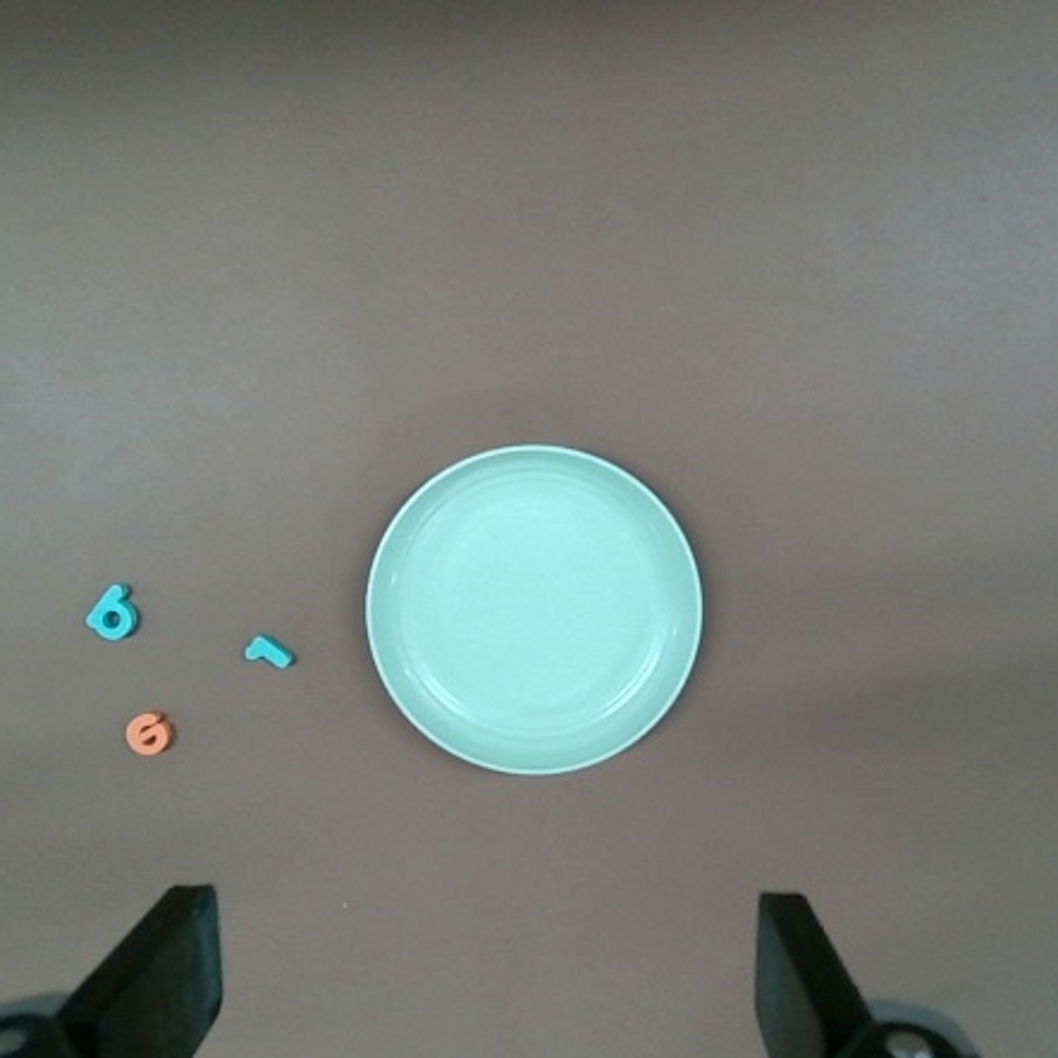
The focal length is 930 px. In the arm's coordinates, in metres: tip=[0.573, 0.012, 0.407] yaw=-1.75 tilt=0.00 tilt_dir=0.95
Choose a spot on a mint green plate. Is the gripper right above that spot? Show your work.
Mint green plate: pixel (533, 610)
Where the gripper would land: (536, 598)
Error right in the picture ≈ -0.002 m
Error up in the picture ≈ -0.006 m
Picture right, in the arm's axes = (cos(yaw), sin(yaw)) = (cos(-1.75), sin(-1.75)) = (-0.178, -0.984)
Picture up, in the arm's axes = (-sin(yaw), cos(yaw)) = (0.984, -0.178)
Move = error right · picture right + error up · picture up = -0.002 · (-0.178, -0.984) + (-0.006) · (0.984, -0.178) = (-0.006, 0.003) m
New position = tip + move = (0.573, 0.012) + (-0.006, 0.003) = (0.567, 0.015) m
Distance to move = √((-0.006)² + 0.003²) = 0.007 m
Lined up (within 0.02 m)? 0.007 < 0.02, so yes
